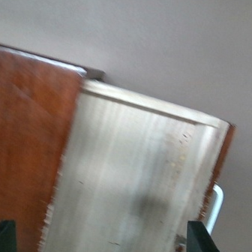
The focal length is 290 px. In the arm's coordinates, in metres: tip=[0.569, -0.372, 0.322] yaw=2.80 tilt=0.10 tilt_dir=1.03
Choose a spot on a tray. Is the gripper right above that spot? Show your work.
Tray: pixel (133, 193)
Spot straight below the gripper: (115, 139)
Offset right in the picture ≈ 0.022 m
Offset up in the picture ≈ -0.075 m
Picture right, in the arm's axes = (cos(yaw), sin(yaw)) = (cos(2.80), sin(2.80)) = (-0.942, 0.335)
Picture up, in the arm's axes = (-sin(yaw), cos(yaw)) = (-0.335, -0.942)
Move = offset right × picture right + offset up × picture up = 0.022 × (-0.942, 0.335) + (-0.075) × (-0.335, -0.942) = (0.004, 0.078) m
Target = tip + move = (0.569, -0.372) + (0.004, 0.078) = (0.573, -0.294) m
Length of the move = √(0.004² + 0.078²) = 0.078 m
Lined up (within 0.02 m)? 0.078 ≥ 0.02, so no
